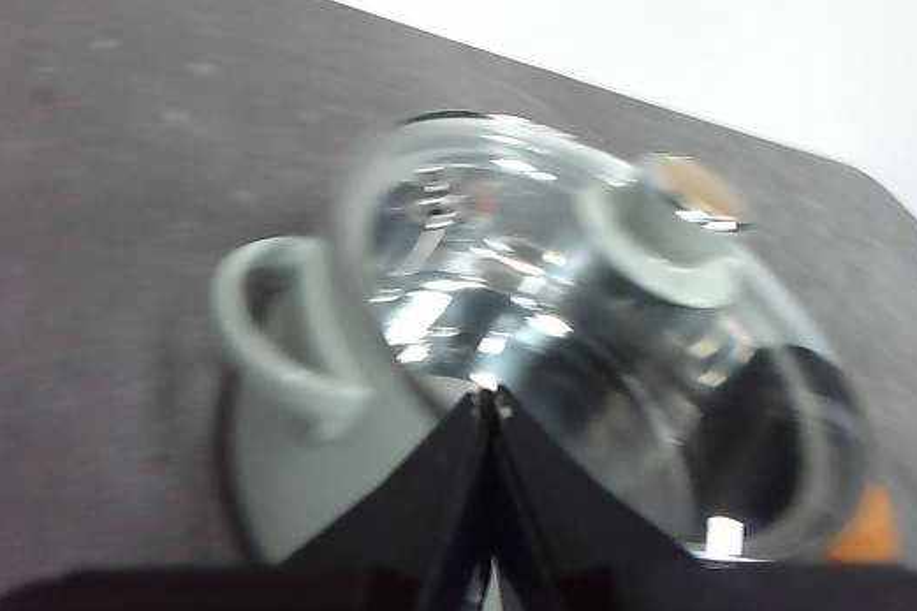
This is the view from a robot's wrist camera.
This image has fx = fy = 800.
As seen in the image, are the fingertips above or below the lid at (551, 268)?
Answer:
below
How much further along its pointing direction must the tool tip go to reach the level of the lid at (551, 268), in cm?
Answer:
27.7 cm
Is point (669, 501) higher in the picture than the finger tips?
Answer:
no
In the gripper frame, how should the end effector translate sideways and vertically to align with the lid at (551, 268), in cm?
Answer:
right 3.4 cm; down 8.4 cm
